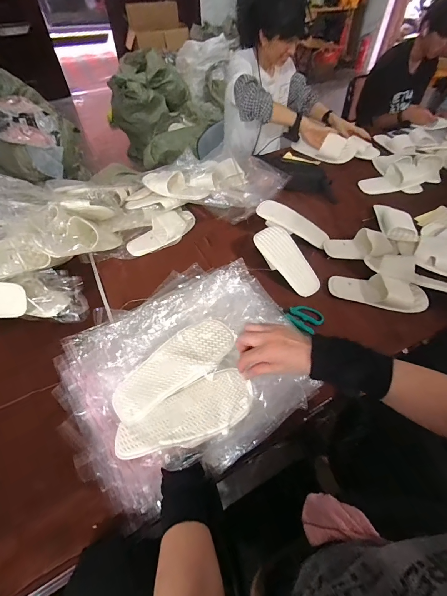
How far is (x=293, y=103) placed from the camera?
1.378 m

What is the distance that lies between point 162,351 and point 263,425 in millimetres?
238

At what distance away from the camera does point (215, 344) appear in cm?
54.8

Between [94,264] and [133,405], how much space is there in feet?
1.563

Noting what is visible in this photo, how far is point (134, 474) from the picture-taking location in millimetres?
482

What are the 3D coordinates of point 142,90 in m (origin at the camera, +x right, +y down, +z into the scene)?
(-0.659, -1.686, 2.321)

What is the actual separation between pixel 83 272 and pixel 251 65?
111.1 cm

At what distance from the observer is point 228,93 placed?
1.228 meters

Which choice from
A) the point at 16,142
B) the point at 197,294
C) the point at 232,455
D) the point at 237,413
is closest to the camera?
the point at 237,413

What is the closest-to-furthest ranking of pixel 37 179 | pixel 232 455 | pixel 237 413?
pixel 237 413, pixel 232 455, pixel 37 179

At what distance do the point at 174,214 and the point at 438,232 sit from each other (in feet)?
2.652

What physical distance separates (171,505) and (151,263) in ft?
1.934

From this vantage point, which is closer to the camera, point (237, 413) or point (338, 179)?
point (237, 413)

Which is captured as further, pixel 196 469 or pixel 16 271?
pixel 16 271

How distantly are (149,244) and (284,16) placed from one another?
39.66 inches

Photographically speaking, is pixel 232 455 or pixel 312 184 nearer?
pixel 232 455

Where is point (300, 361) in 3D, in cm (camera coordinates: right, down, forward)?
(11.2, 9.2, 41.6)

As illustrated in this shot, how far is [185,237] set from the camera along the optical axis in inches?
35.20

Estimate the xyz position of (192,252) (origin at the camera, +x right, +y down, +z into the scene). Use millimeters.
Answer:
(-95, -139, 864)

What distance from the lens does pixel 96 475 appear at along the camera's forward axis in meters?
0.491

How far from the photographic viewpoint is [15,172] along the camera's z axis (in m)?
2.017

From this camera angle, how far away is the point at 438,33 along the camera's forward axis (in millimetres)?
1553

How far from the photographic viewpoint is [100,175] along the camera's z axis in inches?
64.85
